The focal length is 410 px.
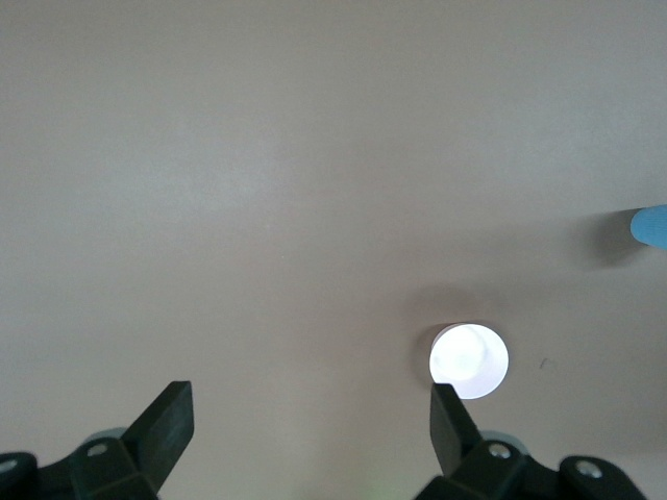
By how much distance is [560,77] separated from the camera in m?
0.588

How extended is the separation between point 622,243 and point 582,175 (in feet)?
0.410

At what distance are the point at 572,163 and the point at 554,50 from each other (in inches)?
6.50

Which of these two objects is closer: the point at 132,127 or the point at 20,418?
the point at 132,127

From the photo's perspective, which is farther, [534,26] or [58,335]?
[58,335]

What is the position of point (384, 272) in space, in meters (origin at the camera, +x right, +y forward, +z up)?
(0.074, 0.634, -0.028)

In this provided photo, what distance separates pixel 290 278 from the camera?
638mm

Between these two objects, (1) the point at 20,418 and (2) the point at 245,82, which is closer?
(2) the point at 245,82

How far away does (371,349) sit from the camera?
0.650m

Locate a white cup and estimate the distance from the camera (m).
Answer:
(469, 360), 0.647 m

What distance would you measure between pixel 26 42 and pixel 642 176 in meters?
0.948

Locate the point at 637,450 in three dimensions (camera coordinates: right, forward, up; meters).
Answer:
(0.495, 0.661, -0.323)

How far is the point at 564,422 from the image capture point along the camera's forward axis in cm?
65.8

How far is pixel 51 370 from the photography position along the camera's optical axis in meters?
0.668

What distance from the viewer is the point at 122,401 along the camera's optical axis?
672 millimetres

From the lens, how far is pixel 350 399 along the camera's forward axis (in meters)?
0.662

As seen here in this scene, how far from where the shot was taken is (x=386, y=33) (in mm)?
587

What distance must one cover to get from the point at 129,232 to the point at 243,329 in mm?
236
